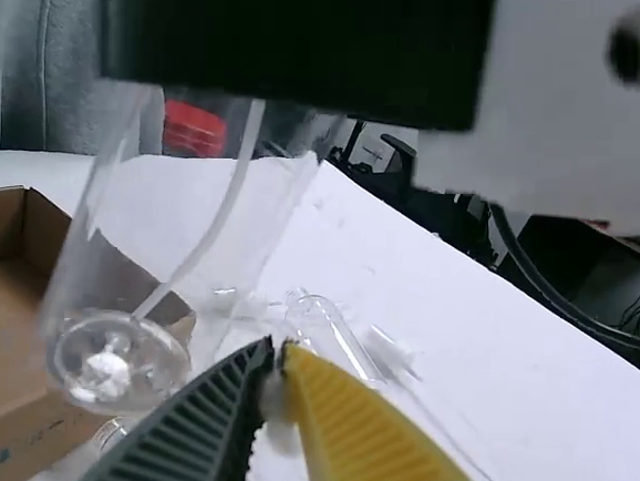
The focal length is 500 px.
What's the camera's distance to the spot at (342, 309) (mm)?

Around 444 mm.

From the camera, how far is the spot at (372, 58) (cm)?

Around 7.0 cm.

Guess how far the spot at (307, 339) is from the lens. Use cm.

Around 38.6 cm.

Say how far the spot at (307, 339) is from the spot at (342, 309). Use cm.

Around 6.8 cm.

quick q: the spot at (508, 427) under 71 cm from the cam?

Yes.

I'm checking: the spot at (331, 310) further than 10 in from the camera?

Yes.

